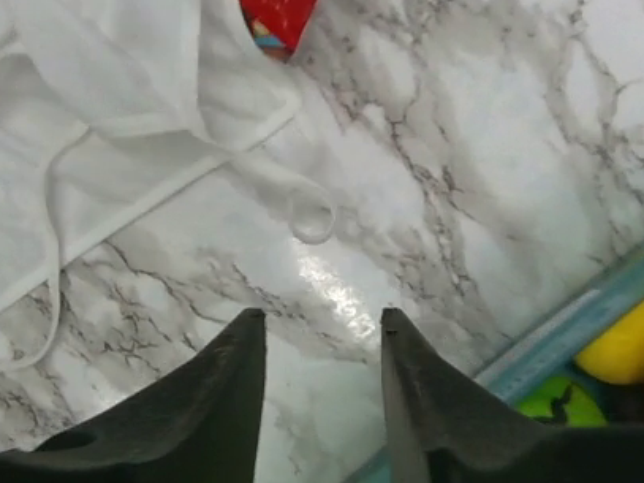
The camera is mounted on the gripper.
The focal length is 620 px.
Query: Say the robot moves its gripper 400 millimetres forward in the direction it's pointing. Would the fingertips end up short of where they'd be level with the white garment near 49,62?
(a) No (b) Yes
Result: a
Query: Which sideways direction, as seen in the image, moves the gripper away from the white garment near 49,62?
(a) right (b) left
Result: a
